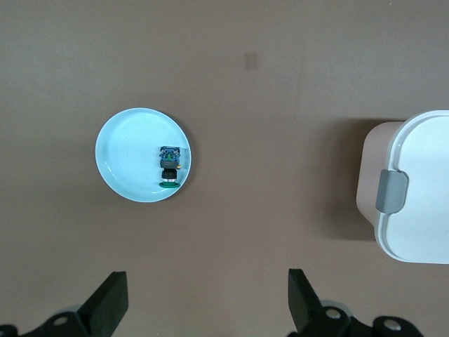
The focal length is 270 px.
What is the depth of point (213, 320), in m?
0.631
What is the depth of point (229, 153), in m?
0.537
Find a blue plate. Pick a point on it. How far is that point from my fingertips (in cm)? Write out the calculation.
Where the fingertips would meet: pixel (209, 274), depth ≈ 16.4 cm
Blue plate: pixel (131, 138), depth ≈ 52.7 cm
Ahead = object depth - fingertip depth = 52.7 - 16.4 = 36.3 cm
Right of the fingertips ≈ -17.5 cm
Down from the fingertips ≈ -12.6 cm
Straight-line distance = √(ahead² + right² + down²) = √(36.3² + (-17.5)² + (-12.6)²) = 42.2 cm
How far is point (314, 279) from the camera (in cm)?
60.5
